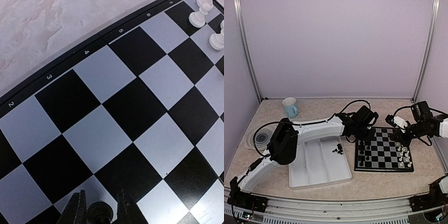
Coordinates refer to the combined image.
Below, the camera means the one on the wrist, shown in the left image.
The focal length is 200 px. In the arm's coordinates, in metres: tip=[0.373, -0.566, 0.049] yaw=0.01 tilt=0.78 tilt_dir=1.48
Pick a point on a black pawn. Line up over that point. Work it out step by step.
Black pawn: pixel (99, 214)
Going straight down, the gripper lands at: (98, 195)
Offset right in the picture ≈ 0.000 m
Offset up in the picture ≈ -0.010 m
Picture right, in the arm's axes = (cos(yaw), sin(yaw)) = (cos(0.01), sin(0.01)) = (1.000, 0.010)
Picture up, in the arm's axes = (-sin(yaw), cos(yaw)) = (-0.010, 1.000)
Move = offset right * picture right + offset up * picture up = 0.000 * (1.000, 0.010) + (-0.010) * (-0.010, 1.000) = (0.000, -0.010) m
Target = tip + move = (0.373, -0.566) + (0.000, -0.010) = (0.373, -0.576) m
Length of the move = sqrt(0.000^2 + (-0.010)^2) = 0.010 m
Lined up before moving (within 0.02 m)? 0.010 < 0.02, so yes
